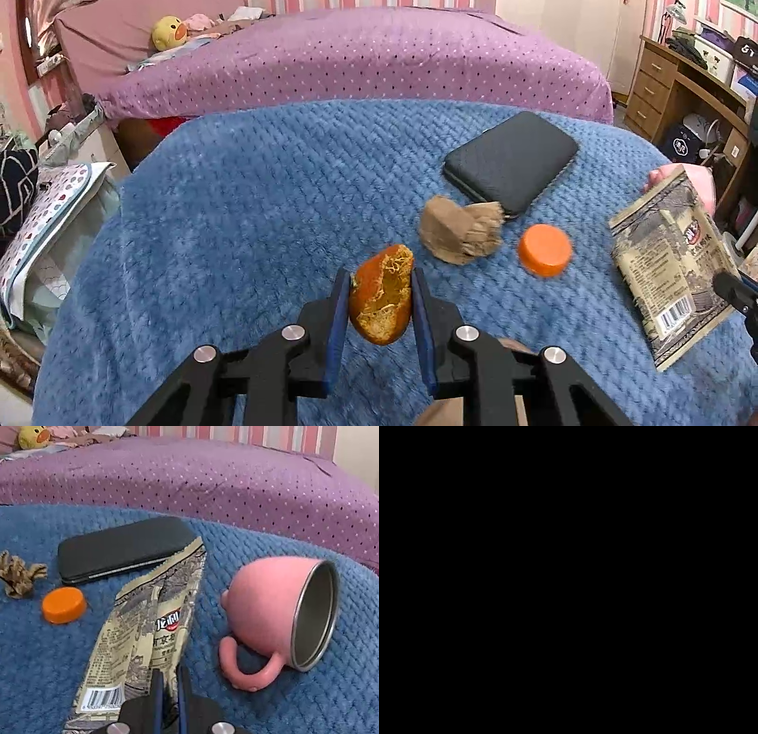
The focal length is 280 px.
closest between the black phone near (122, 556) and the spot at pixel (33, 443): the black phone near (122, 556)
camera range gap the spot at pixel (244, 496) over the blanket near (351, 714): 70 centimetres
closer one (the snack wrapper near (149, 622), the spot at pixel (222, 447)): the snack wrapper near (149, 622)
